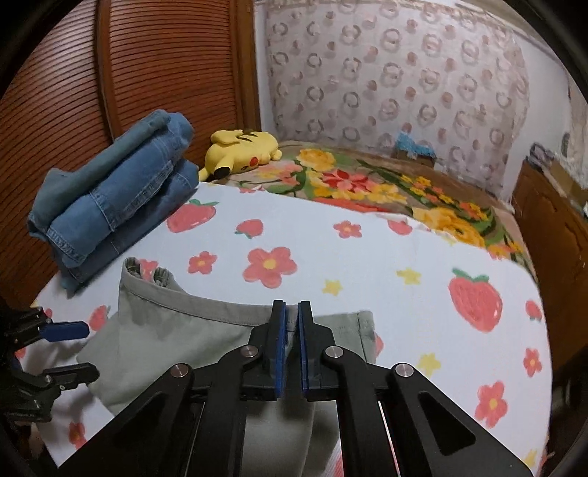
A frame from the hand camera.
The yellow plush toy at (241, 149) appears at a camera distance of 900 mm.
A straight line from the yellow plush toy at (241, 149) to the spot at (368, 317) would be 930 mm long.
Comparing the spot at (157, 219) with the pants at (191, 330), the nearer to the camera is the pants at (191, 330).
In this image, the depth of the spot at (351, 255) is roughly 234 mm.
